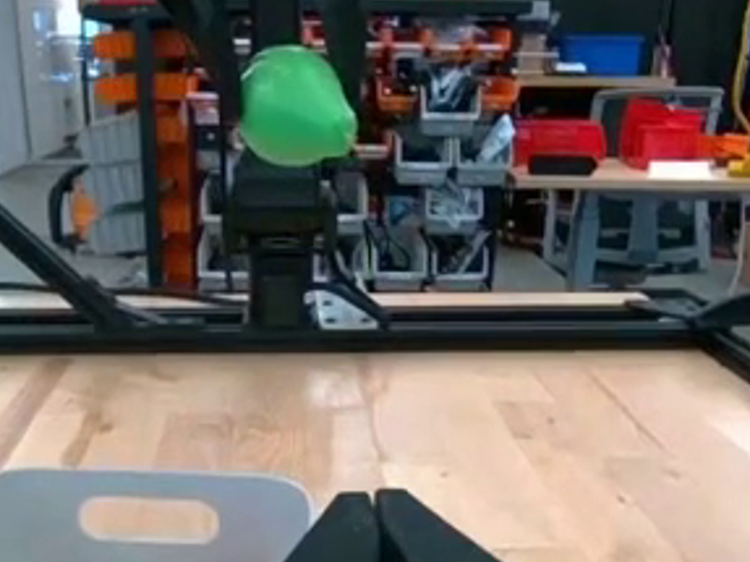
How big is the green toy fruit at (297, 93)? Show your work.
Physical span ≈ 5.0 cm
Opposite edges: (297, 45), (297, 165)
Span in pixels = 165 - 45 = 120 px
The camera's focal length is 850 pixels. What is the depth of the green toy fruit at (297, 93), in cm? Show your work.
Distance from the camera = focal length · physical span / span in pixels = 850 · 5.0 / 120 = 35.4 cm
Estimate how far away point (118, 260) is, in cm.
274.7
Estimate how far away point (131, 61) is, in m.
2.40
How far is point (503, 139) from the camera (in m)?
2.07
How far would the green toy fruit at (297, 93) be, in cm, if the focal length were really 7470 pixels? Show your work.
Distance from the camera = focal length · physical span / span in pixels = 7470 · 5.0 / 120 = 311.2 cm
